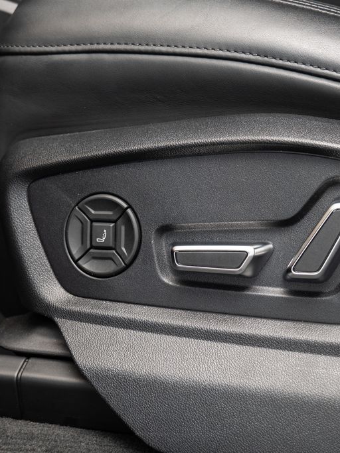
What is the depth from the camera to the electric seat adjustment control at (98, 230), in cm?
49.5
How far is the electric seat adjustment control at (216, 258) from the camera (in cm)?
46.7
